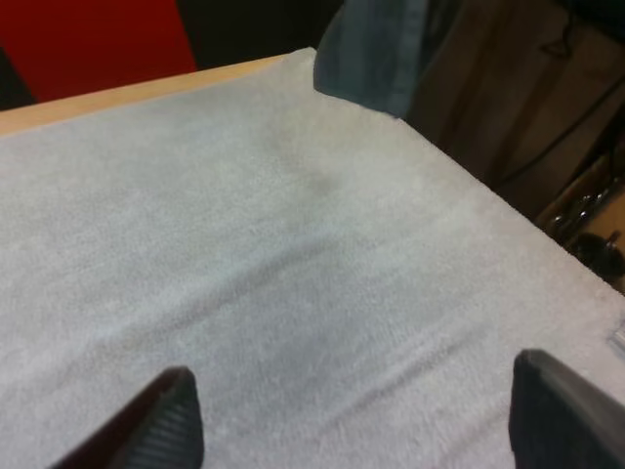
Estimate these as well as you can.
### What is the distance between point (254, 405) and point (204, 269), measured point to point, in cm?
roughly 13.8 centimeters

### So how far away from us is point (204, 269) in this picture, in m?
roughly 0.494 meters

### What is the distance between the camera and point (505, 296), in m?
roughly 0.508 meters

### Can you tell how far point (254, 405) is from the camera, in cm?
roughly 40.1 centimeters

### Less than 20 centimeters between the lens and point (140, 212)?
no

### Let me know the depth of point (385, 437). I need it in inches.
roughly 15.5 inches

